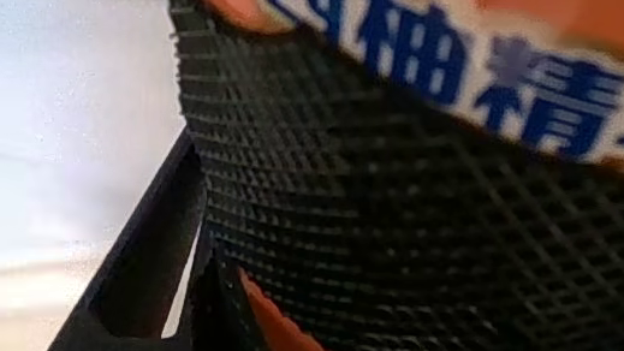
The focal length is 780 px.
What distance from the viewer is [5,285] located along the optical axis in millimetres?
522

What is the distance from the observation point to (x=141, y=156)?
1.496 ft

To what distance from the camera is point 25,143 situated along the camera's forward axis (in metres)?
0.42

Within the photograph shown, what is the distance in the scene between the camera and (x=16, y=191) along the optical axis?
0.46 meters

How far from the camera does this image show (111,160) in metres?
0.45

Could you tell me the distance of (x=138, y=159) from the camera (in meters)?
0.46

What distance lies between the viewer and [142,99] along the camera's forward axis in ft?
1.38

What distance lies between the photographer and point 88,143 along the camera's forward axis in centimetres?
43.8
